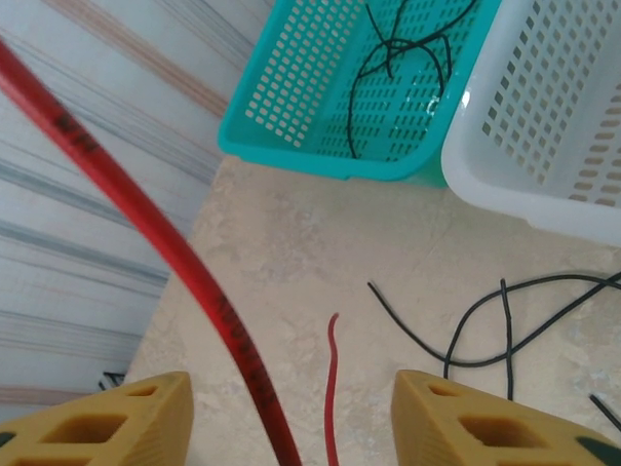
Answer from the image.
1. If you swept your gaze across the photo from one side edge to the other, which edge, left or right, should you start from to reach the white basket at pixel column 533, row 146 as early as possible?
Right
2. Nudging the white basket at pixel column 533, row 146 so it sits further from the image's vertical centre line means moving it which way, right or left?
Right
